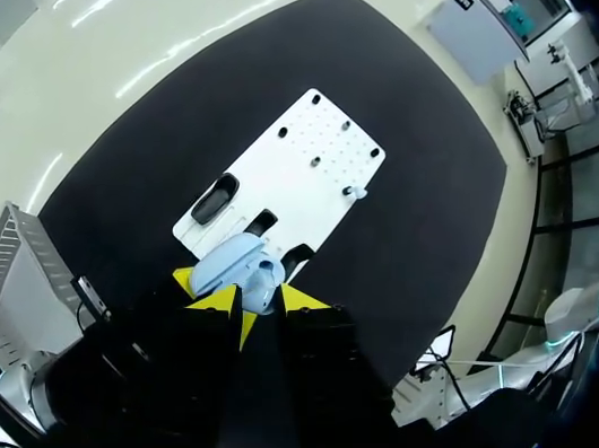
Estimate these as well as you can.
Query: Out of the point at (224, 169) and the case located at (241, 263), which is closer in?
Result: The case located at (241, 263) is closer.
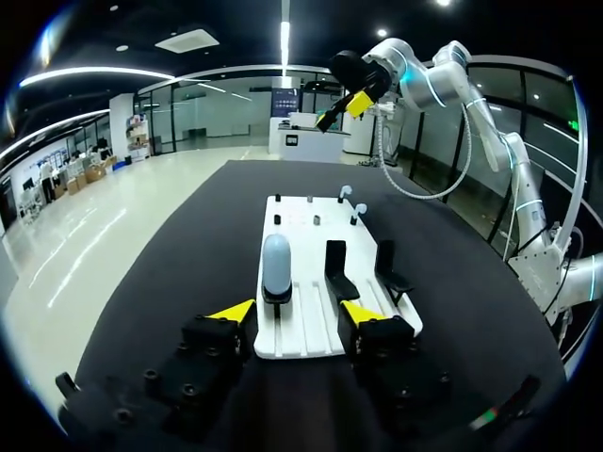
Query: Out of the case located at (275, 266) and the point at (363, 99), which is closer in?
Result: The case located at (275, 266) is closer.
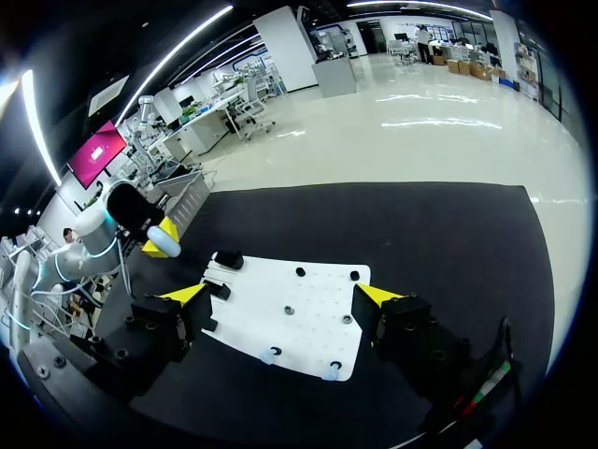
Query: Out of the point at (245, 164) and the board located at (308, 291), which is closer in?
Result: The board located at (308, 291) is closer.
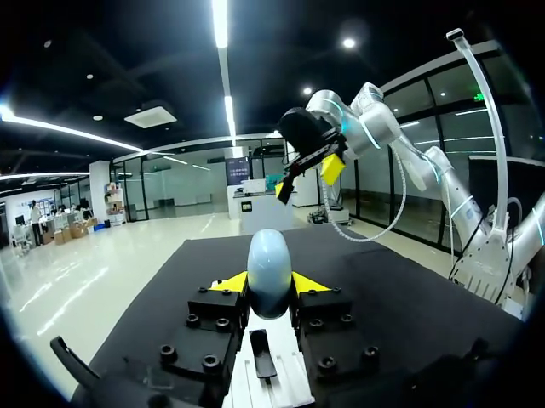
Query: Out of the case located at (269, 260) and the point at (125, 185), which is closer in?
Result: The case located at (269, 260) is closer.
